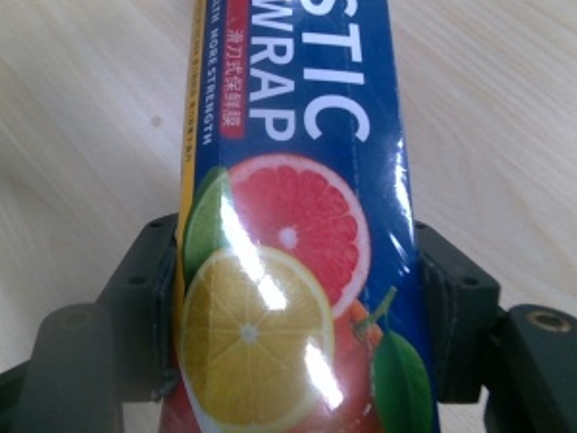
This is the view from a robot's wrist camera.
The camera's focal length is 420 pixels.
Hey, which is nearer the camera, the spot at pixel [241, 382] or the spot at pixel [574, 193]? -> The spot at pixel [241, 382].
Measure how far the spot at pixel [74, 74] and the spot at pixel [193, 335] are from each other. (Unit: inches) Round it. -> Around 9 inches.
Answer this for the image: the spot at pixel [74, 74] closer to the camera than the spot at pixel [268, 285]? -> No.
